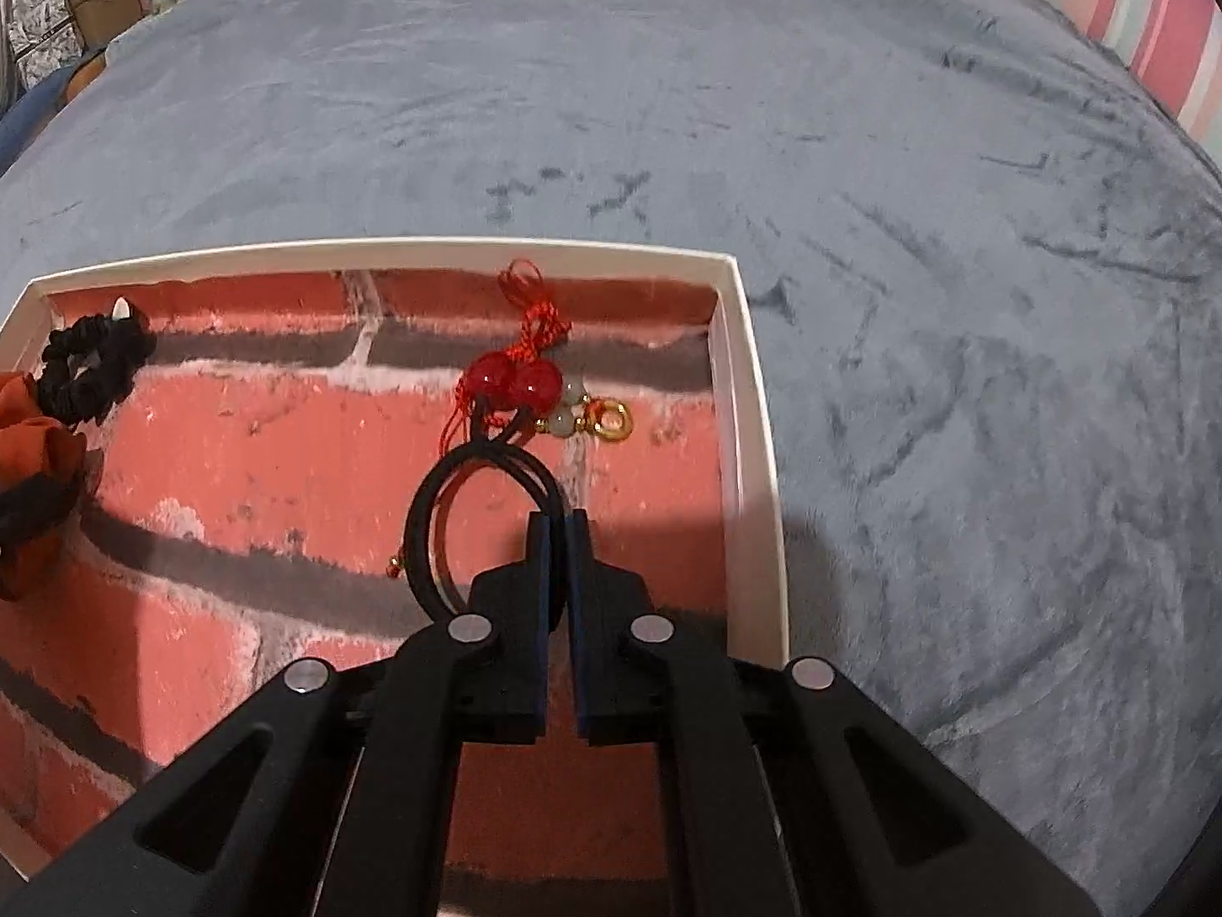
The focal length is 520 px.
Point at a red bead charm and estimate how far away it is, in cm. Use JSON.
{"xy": [537, 386], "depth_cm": 14.5}
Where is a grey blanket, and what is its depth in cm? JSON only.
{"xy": [784, 71], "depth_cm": 29.2}
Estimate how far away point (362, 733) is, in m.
0.063
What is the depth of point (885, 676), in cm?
11.0
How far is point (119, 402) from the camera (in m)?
0.160
